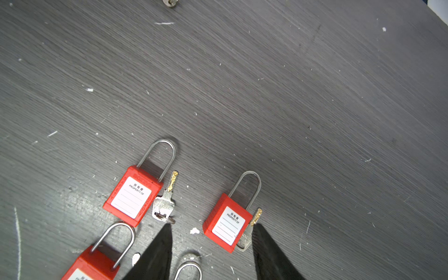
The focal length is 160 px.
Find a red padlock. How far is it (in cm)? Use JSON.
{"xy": [128, 203], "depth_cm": 15.8}
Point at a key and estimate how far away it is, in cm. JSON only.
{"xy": [245, 242], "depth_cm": 19.5}
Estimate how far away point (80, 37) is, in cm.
18.0
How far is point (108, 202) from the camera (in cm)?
15.5
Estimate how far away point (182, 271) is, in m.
0.181
